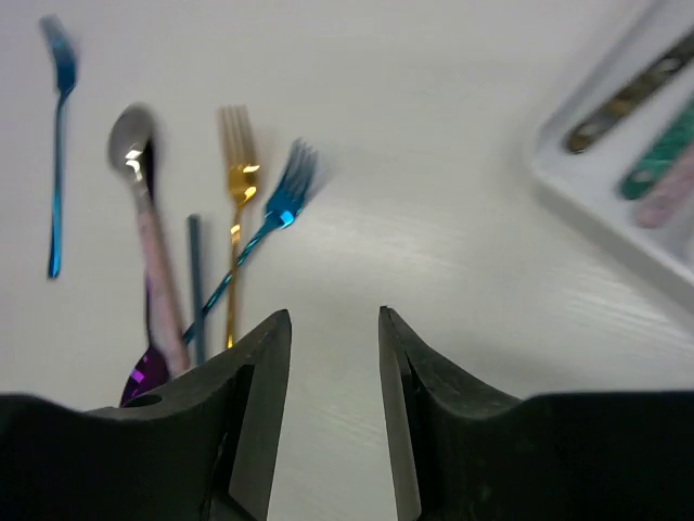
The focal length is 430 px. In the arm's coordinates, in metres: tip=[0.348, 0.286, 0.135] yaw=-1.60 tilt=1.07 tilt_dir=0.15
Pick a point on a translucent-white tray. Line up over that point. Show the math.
Translucent-white tray: pixel (577, 185)
Where the gripper would land: (399, 325)
Offset right in the image ≈ 0.098 m
Offset up in the image ≈ 0.070 m
Image right, in the arm's axes = (cos(yaw), sin(yaw)) = (cos(-1.60), sin(-1.60)) = (-0.029, -1.000)
Image up, in the arm's axes = (-sin(yaw), cos(yaw)) = (1.000, -0.029)
Move = offset right × image right + offset up × image up = 0.098 × (-0.029, -1.000) + 0.070 × (1.000, -0.029) = (0.067, -0.100) m
New position = tip + move = (0.348, 0.286) + (0.067, -0.100) = (0.415, 0.186) m
Length of the move = √(0.067² + (-0.100)²) = 0.120 m
Lined up before the move (within 0.02 m)? 0.120 ≥ 0.02, so no
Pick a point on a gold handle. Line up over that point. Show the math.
Gold handle: pixel (236, 217)
Where the gripper would land: (399, 325)
Offset right in the image ≈ -0.107 m
Offset up in the image ≈ 0.073 m
Image right, in the arm's axes = (cos(yaw), sin(yaw)) = (cos(-1.60), sin(-1.60)) = (-0.029, -1.000)
Image up, in the arm's axes = (-sin(yaw), cos(yaw)) = (1.000, -0.029)
Move = offset right × image right + offset up × image up = -0.107 × (-0.029, -1.000) + 0.073 × (1.000, -0.029) = (0.076, 0.105) m
New position = tip + move = (0.348, 0.286) + (0.076, 0.105) = (0.424, 0.391) m
Length of the move = √(0.076² + 0.105²) = 0.130 m
Lined up before the move (within 0.02 m)? 0.130 ≥ 0.02, so no
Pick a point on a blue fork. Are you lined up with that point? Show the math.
Blue fork: pixel (283, 208)
Where the gripper would land: (399, 325)
Offset right in the image ≈ -0.071 m
Offset up in the image ≈ 0.074 m
Image right, in the arm's axes = (cos(yaw), sin(yaw)) = (cos(-1.60), sin(-1.60)) = (-0.029, -1.000)
Image up, in the arm's axes = (-sin(yaw), cos(yaw)) = (1.000, -0.029)
Move = offset right × image right + offset up × image up = -0.071 × (-0.029, -1.000) + 0.074 × (1.000, -0.029) = (0.076, 0.069) m
New position = tip + move = (0.348, 0.286) + (0.076, 0.069) = (0.424, 0.355) m
Length of the move = √(0.076² + 0.069²) = 0.103 m
Lined up (within 0.02 m)? 0.103 ≥ 0.02, so no
